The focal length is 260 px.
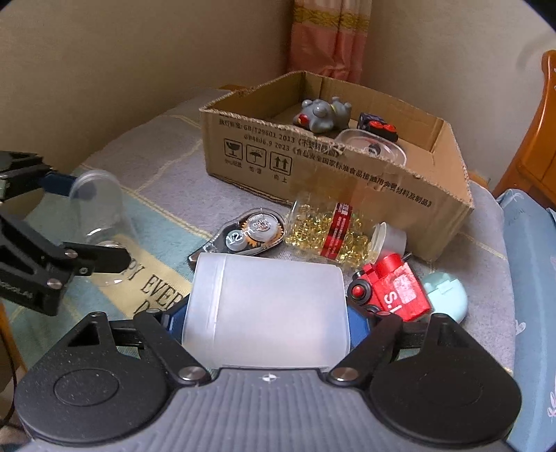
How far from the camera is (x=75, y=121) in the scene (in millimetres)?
283

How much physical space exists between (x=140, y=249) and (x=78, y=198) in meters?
0.07

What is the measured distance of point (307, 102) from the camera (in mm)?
303

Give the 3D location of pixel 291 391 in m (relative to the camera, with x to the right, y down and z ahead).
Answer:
(0.005, 0.035, 0.051)

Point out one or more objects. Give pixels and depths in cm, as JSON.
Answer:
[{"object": "red toy block", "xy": [396, 292], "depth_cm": 14.4}, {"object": "frosted white container", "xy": [266, 313], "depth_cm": 10.7}, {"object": "pale green case", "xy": [448, 292], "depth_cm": 16.9}, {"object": "correction tape dispenser", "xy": [243, 235], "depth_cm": 20.7}]

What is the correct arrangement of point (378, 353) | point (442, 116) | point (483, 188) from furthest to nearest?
point (442, 116)
point (483, 188)
point (378, 353)

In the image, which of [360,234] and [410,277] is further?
[360,234]

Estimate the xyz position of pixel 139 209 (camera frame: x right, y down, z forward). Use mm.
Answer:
(-128, -29, 232)

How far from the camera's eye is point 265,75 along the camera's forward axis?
679 mm

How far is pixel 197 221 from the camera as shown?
22.7 centimetres

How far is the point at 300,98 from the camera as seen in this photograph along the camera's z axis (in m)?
0.39

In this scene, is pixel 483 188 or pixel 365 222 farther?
pixel 483 188

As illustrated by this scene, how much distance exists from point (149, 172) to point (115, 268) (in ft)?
0.53

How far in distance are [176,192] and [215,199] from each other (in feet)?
0.14

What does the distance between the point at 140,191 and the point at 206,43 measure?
15.94 inches

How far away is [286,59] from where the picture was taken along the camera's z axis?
71.7cm

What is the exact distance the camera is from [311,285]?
0.12 meters

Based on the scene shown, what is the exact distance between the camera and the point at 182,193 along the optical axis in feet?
0.82
